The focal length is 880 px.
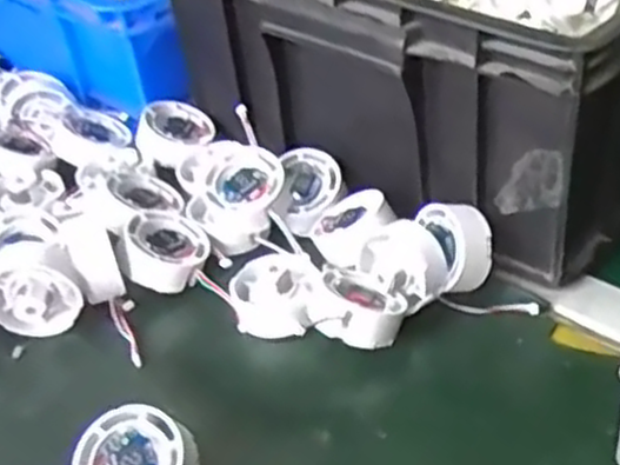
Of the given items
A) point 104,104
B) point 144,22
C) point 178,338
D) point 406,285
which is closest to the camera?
point 406,285

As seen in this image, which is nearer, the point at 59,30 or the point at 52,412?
the point at 52,412

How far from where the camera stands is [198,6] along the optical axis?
641 millimetres

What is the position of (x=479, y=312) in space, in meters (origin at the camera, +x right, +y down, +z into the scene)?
(0.105, 0.050, 0.536)

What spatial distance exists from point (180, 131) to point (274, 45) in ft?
0.427

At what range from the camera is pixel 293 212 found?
0.602 meters

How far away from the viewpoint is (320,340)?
536mm

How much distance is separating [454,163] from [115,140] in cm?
28.3

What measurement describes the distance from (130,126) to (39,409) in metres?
0.268

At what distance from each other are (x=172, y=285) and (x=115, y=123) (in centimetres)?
20.9

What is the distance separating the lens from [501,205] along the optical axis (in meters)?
0.533

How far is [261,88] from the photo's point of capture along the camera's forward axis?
650mm

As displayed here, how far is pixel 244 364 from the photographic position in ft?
1.786

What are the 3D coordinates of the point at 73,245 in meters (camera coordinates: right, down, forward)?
(-0.147, 0.009, 0.581)

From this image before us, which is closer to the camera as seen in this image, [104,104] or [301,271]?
[301,271]

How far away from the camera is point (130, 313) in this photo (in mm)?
583

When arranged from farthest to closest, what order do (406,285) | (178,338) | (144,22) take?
(144,22) → (178,338) → (406,285)

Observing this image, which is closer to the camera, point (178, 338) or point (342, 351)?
point (342, 351)

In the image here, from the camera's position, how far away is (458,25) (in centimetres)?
48.9

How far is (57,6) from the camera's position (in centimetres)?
74.0

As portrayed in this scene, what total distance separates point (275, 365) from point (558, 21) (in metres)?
0.278

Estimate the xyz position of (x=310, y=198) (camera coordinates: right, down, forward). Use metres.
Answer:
(0.001, -0.023, 0.612)

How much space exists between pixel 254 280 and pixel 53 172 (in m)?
0.219
